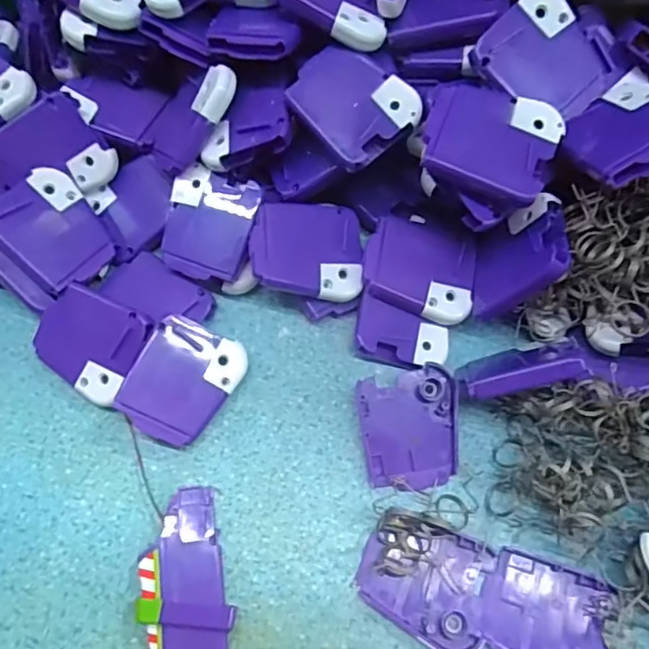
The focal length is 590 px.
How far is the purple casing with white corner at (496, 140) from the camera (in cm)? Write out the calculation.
Edge pixels: (426, 118), (554, 156)
Actual span ~ 6.3 cm
Span in the image = sqrt((554 - 426)**2 + (156 - 118)**2) = 134 px
Depth = focal length * actual span / span in the image = 590 * 6.3 / 134 = 27.7 cm
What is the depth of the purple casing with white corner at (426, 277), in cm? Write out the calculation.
Edge pixels: (364, 254), (473, 285)
Actual span ~ 6.2 cm
Span in the image = sqrt((473 - 364)**2 + (285 - 254)**2) = 113 px
Depth = focal length * actual span / span in the image = 590 * 6.2 / 113 = 32.4 cm
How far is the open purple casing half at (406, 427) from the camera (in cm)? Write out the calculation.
Edge pixels: (408, 370), (408, 491)
Actual span ~ 6.3 cm
Span in the image = 491 - 370 = 121 px
Depth = focal length * actual span / span in the image = 590 * 6.3 / 121 = 30.7 cm
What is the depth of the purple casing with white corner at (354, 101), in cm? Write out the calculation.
Edge pixels: (315, 54), (394, 143)
Actual span ~ 6.2 cm
Span in the image = sqrt((394 - 315)**2 + (143 - 54)**2) = 119 px
Depth = focal length * actual span / span in the image = 590 * 6.2 / 119 = 30.7 cm
